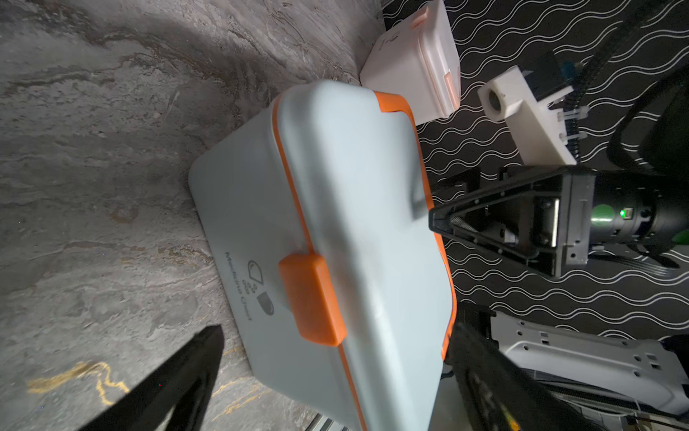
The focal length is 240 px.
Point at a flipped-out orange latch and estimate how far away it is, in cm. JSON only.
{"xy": [305, 274], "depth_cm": 13.5}
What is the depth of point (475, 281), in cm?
67.6
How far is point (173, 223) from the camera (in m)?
0.192
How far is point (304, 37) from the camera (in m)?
0.366
